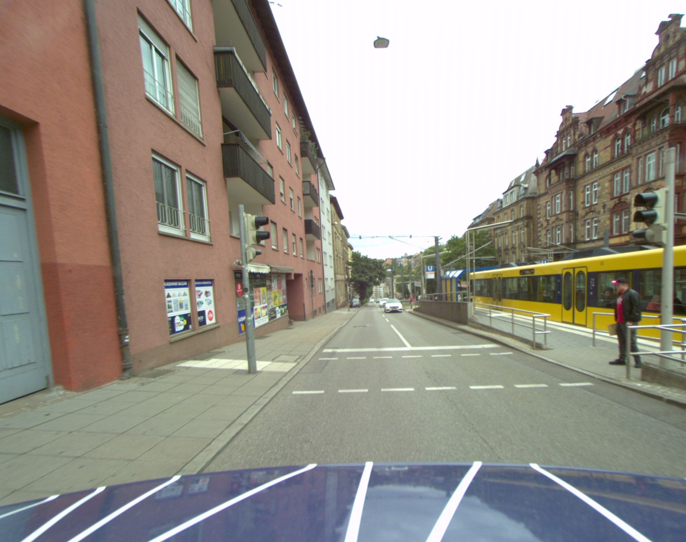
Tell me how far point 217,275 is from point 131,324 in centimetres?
368

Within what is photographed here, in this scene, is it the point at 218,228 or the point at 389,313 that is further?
the point at 389,313

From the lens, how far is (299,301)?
22.1m

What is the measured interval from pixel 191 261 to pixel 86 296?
3.20 meters

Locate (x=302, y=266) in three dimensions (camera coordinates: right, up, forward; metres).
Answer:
(-2.58, 0.27, 22.05)

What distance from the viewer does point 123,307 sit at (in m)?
6.11

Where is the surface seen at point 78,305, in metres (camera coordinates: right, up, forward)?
(-3.98, -0.55, 5.20)

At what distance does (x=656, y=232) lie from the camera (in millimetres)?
5180

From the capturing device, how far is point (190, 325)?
8276mm

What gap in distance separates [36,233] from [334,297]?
35028mm

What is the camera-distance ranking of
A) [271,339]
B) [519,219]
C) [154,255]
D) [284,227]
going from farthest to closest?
[519,219] > [284,227] > [271,339] > [154,255]

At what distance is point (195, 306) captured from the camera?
8609 millimetres

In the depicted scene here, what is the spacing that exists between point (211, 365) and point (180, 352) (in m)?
0.71

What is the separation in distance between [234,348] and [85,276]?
5.41m

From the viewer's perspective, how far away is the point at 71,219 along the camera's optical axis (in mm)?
5337

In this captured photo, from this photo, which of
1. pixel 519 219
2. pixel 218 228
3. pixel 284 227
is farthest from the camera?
pixel 519 219

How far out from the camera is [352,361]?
838cm

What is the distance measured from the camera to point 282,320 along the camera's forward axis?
16078mm

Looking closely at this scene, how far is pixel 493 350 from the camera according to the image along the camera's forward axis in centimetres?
900

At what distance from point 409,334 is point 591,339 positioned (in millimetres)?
6826

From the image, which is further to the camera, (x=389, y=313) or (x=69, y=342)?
(x=389, y=313)

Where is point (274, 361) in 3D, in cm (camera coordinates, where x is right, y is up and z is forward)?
(-172, -235, 824)

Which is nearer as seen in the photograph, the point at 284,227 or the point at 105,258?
the point at 105,258
